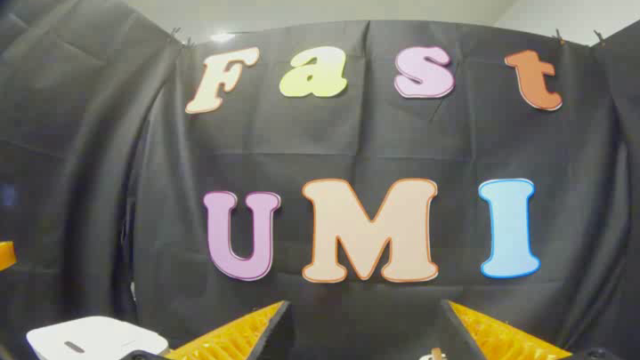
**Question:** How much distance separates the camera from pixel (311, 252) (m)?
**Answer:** 0.736 meters

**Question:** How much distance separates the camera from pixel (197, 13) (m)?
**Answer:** 1.910 meters

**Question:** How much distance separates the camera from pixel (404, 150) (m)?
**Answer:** 0.744 meters

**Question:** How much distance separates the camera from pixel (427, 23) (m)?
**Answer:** 0.834 meters

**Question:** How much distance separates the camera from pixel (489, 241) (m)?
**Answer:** 0.634 meters

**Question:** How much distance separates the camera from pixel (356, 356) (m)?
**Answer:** 0.651 meters

